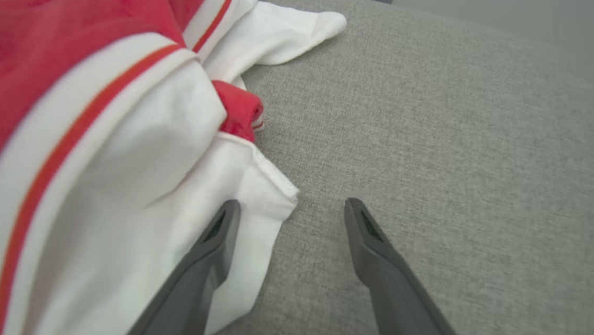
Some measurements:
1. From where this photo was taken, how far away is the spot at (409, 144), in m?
0.154
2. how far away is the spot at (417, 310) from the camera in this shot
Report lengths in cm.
6.4
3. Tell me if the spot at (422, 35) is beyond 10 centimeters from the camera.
Yes.
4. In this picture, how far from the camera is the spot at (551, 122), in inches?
7.0
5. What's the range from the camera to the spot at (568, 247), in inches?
5.4
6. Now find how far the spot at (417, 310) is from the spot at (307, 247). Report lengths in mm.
61
